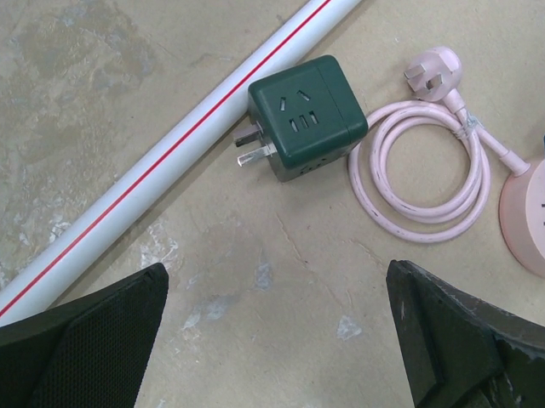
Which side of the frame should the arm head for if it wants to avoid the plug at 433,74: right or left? left
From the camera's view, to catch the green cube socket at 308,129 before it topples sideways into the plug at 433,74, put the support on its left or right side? right
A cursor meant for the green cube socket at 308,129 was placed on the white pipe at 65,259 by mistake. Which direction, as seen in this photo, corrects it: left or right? right
